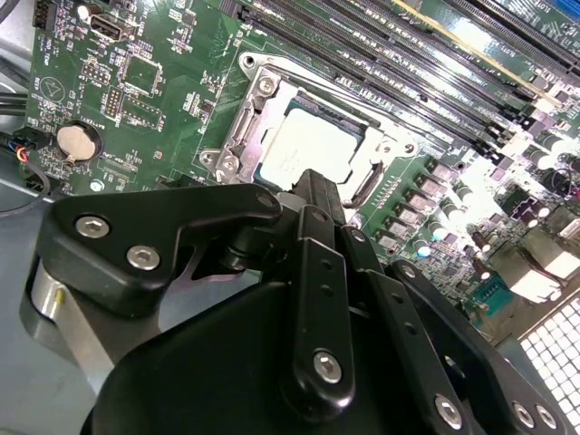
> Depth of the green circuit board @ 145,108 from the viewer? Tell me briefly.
The camera sees the green circuit board @ 145,108 at a depth of 18.7 cm.
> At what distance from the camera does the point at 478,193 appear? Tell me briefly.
From the viewpoint of this photo, the point at 478,193 is 20.7 cm away.
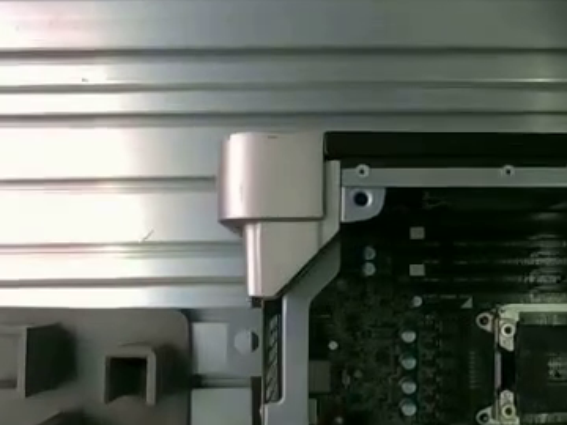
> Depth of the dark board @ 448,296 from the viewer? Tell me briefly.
The camera sees the dark board @ 448,296 at a depth of 35.3 cm.
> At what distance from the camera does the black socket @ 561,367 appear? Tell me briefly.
From the viewpoint of this photo, the black socket @ 561,367 is 34.4 cm away.
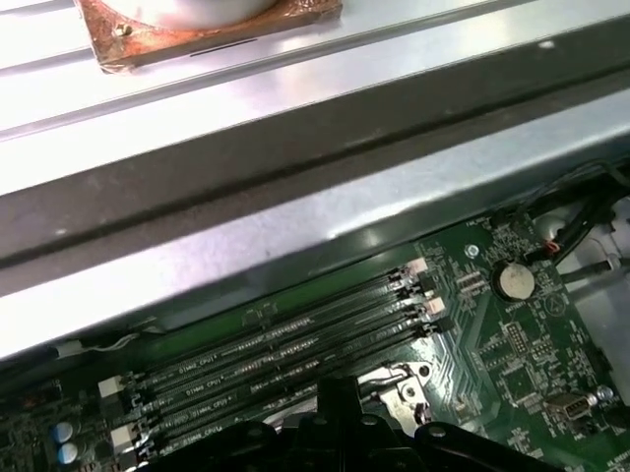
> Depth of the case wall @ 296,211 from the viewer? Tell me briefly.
The camera sees the case wall @ 296,211 at a depth of 5.1 cm.
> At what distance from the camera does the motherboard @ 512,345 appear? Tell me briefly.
From the viewpoint of this photo, the motherboard @ 512,345 is 20.6 cm away.
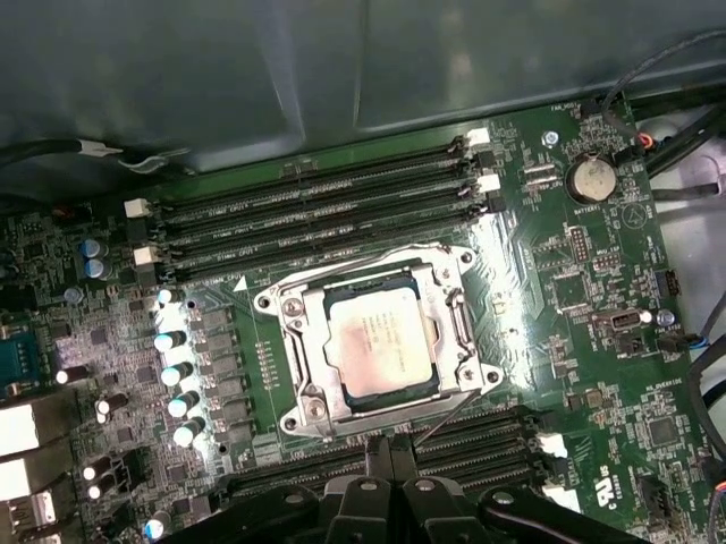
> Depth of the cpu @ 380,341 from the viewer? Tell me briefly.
The camera sees the cpu @ 380,341 at a depth of 19.8 cm.
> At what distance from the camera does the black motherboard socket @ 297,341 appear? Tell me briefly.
From the viewpoint of this photo, the black motherboard socket @ 297,341 is 20.1 cm away.
